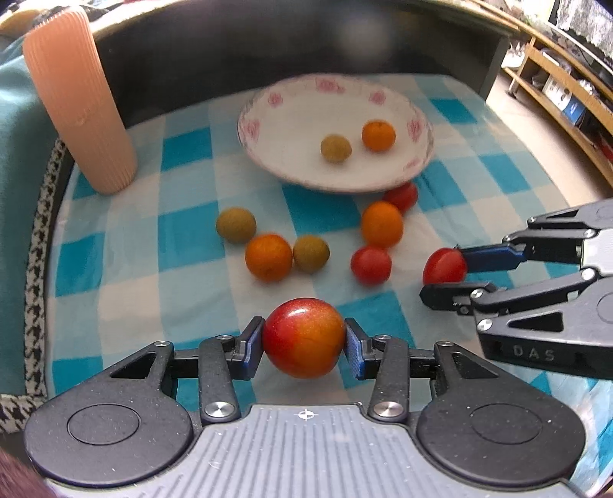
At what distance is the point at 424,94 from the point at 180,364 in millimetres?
407

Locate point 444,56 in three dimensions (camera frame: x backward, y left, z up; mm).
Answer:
(-311, -206, 302)

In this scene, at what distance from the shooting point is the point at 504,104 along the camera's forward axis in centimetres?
89.8

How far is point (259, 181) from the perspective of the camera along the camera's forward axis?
24.6 cm

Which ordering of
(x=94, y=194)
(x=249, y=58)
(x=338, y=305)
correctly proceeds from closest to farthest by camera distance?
(x=338, y=305), (x=94, y=194), (x=249, y=58)

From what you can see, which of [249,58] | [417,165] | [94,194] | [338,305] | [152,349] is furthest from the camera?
[249,58]

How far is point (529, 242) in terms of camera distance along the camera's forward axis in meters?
0.143

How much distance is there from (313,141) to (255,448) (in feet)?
0.863

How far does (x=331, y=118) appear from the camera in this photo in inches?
10.91

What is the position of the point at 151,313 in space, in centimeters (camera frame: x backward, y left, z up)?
(-18.6, 11.4, -4.0)

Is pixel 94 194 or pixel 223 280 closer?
pixel 223 280

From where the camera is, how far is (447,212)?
0.235m

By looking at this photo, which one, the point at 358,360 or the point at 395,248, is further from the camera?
the point at 395,248

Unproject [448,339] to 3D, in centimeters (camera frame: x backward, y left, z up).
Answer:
(-18.4, -10.3, -5.8)

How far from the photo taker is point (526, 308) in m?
0.106

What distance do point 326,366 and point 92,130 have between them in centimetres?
25.0

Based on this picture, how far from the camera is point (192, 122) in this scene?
0.942ft

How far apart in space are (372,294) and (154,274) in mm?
166

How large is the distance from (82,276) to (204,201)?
5.18 inches

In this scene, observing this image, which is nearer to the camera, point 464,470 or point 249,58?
point 464,470

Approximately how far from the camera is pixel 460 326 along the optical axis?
18.8cm

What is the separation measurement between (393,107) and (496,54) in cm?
28.6

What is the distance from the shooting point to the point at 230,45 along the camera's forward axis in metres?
0.241
